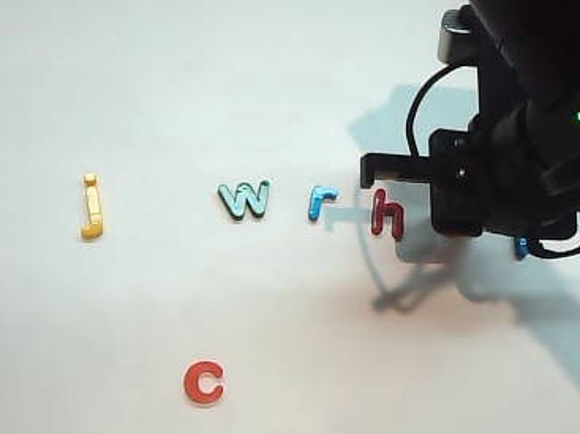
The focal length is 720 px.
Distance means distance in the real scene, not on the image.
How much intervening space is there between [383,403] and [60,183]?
236 millimetres

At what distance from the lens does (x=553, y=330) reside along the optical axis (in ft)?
1.480

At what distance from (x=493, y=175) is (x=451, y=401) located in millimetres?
151

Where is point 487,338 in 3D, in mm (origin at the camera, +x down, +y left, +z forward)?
(77, -125, 443)

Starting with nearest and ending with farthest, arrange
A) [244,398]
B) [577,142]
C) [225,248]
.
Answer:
[577,142] < [244,398] < [225,248]

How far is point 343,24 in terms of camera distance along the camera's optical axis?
53.2 cm

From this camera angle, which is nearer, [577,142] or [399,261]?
[577,142]

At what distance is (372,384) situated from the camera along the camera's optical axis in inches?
16.60

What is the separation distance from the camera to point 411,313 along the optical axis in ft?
1.456

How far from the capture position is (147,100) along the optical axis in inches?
19.05

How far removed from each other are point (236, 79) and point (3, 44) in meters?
0.147

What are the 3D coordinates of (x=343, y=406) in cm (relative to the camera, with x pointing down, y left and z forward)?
(11.2, -3.1, 41.4)

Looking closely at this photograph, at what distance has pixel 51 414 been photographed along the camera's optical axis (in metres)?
0.393

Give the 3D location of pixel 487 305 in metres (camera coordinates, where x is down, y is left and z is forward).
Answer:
(0.057, -0.128, 0.453)

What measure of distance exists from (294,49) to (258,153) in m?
0.089

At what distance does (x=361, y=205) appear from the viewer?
47.1 cm

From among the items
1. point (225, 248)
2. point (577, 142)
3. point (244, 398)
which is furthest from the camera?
point (225, 248)

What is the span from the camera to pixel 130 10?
511mm

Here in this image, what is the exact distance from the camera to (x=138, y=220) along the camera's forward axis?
1.467ft

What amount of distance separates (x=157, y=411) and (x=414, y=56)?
0.308 metres

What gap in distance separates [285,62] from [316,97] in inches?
1.34

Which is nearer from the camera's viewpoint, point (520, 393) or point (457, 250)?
point (520, 393)

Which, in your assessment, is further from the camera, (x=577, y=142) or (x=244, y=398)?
(x=244, y=398)
